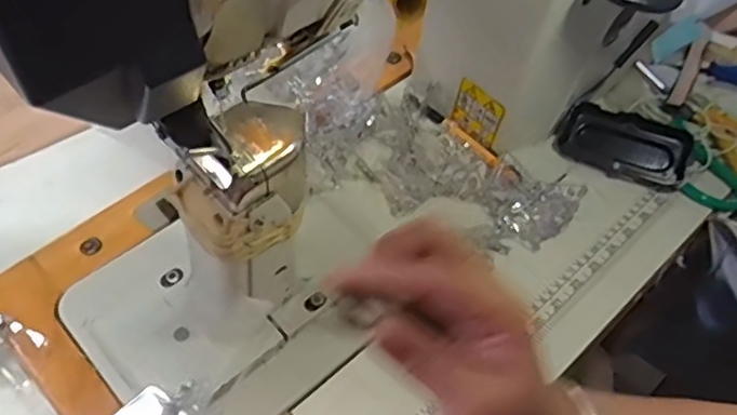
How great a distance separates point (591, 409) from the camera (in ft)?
1.038

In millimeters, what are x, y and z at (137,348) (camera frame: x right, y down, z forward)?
(-163, 100, 456)

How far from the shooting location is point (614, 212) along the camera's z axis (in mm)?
556

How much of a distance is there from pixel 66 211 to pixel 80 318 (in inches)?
4.34

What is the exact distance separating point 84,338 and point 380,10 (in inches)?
16.31

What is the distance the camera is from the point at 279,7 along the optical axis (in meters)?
0.259

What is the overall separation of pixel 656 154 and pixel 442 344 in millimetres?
401

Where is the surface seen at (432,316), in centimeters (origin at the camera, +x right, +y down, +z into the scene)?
(2.7, 4.5, 26.6)

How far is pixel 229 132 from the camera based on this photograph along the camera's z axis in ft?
1.150

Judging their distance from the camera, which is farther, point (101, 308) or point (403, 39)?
point (403, 39)

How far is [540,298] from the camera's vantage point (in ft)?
1.653

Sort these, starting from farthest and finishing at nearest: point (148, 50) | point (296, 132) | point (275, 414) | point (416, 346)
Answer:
point (275, 414) > point (296, 132) > point (416, 346) > point (148, 50)

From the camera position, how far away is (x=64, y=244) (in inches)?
19.86

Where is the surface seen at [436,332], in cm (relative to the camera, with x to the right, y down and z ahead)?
(2.8, 5.2, 26.6)

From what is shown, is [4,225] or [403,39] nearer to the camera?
[4,225]

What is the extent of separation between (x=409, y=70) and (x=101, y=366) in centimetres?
38.2

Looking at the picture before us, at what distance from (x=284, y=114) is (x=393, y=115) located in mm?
239

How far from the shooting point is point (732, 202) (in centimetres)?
55.5

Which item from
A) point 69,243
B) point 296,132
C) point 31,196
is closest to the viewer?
point 296,132

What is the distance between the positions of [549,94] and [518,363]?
0.357m

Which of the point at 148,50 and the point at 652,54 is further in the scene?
the point at 652,54

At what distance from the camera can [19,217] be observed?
54.3cm

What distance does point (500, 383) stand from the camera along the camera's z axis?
0.270m
